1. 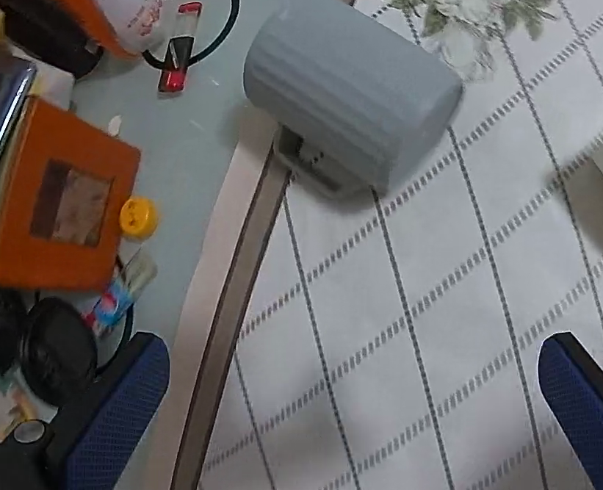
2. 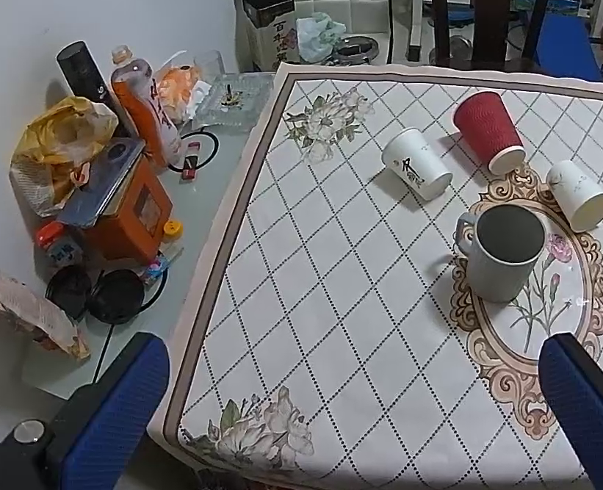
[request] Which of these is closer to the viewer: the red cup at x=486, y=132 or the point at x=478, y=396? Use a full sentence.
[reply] Between the red cup at x=486, y=132 and the point at x=478, y=396, the one closer to the camera is the point at x=478, y=396.
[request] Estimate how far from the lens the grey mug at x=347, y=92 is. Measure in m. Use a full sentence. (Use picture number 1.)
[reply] The estimated depth of the grey mug at x=347, y=92 from the camera is 0.212 m.
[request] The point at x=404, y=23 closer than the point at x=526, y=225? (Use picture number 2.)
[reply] no
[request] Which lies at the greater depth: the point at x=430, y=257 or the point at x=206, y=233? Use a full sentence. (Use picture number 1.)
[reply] Measured from the camera, the farther of the point at x=430, y=257 and the point at x=206, y=233 is the point at x=206, y=233.
